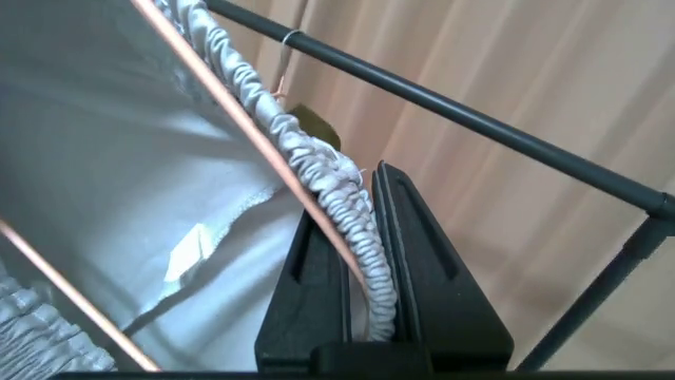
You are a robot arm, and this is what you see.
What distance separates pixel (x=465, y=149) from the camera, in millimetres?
616 mm.
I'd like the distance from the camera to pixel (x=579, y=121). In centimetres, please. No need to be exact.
54 cm.
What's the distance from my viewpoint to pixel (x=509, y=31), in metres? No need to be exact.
0.52 m.
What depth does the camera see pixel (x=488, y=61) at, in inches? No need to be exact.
22 in.
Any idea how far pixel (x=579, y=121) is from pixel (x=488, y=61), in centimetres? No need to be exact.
17 cm.
